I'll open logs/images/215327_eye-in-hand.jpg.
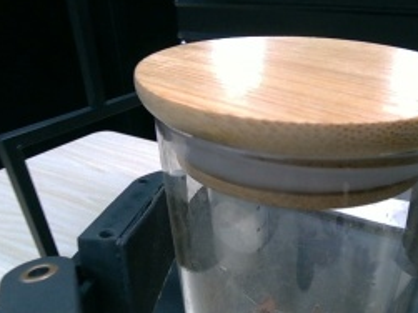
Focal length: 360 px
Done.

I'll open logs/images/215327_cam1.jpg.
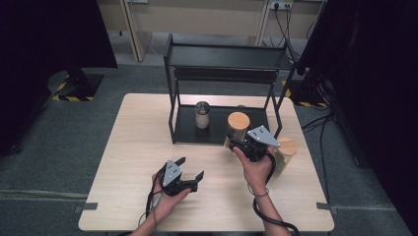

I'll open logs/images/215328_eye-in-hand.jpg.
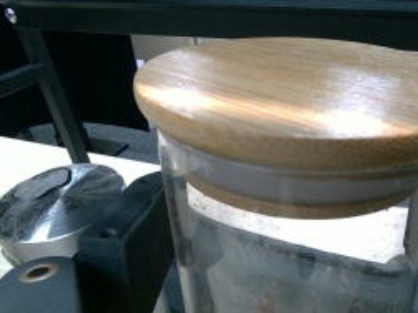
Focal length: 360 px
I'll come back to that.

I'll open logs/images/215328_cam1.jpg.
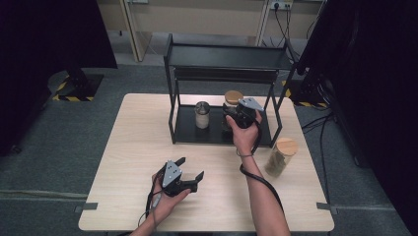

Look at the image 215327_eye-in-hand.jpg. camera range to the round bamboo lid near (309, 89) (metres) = 0.05
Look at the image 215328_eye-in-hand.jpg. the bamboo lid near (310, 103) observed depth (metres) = 0.05
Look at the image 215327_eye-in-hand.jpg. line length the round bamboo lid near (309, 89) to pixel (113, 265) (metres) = 0.05
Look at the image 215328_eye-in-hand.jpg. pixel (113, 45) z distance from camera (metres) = 1.23
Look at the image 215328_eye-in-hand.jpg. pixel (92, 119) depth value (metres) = 1.51
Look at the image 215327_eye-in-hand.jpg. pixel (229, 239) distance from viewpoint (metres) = 0.06
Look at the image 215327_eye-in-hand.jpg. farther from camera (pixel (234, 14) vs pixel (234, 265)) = pixel (234, 14)
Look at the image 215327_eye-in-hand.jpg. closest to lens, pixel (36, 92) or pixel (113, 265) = pixel (113, 265)
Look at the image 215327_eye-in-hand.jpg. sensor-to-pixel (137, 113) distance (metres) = 1.61
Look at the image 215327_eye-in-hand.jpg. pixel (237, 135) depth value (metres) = 0.05
